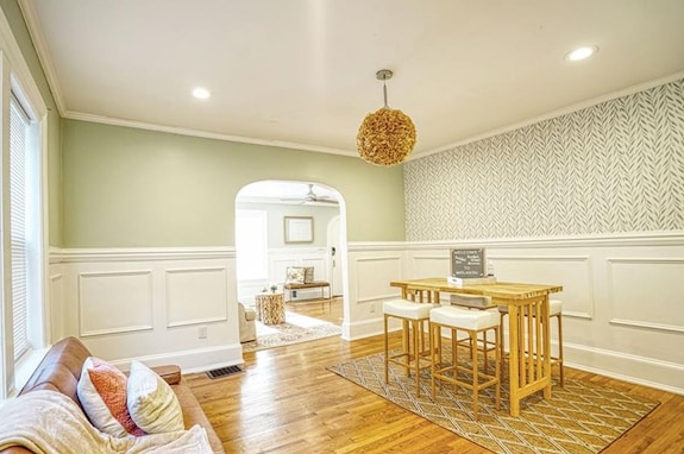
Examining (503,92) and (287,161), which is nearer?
(503,92)

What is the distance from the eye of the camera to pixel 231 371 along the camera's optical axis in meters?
3.62

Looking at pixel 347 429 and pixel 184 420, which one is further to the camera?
pixel 347 429

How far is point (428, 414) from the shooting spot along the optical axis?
262 centimetres

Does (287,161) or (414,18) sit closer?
(414,18)

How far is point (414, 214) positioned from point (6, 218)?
457cm

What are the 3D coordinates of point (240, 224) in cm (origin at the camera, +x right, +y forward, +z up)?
(-233, 801, 6)

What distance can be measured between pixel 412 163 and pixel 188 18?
152 inches

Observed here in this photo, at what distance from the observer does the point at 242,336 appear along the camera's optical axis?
464 centimetres

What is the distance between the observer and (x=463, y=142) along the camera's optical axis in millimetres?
4624

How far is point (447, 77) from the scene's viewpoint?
2877mm

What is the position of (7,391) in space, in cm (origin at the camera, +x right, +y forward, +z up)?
(-143, 143, -70)

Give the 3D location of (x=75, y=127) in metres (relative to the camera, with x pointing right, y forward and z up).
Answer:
(-2.54, 3.29, 0.94)

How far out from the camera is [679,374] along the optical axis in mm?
2928

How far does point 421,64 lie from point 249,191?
5460 millimetres

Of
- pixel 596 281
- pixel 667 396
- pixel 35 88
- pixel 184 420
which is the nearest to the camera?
pixel 184 420

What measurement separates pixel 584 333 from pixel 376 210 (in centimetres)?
279

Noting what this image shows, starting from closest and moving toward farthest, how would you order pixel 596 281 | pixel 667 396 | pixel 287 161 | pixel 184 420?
pixel 184 420 < pixel 667 396 < pixel 596 281 < pixel 287 161

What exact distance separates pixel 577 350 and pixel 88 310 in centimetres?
473

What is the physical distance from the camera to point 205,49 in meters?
2.31

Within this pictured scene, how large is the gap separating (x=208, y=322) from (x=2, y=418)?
2931 millimetres

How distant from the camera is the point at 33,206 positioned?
2322 millimetres

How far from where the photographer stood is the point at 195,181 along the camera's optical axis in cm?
384
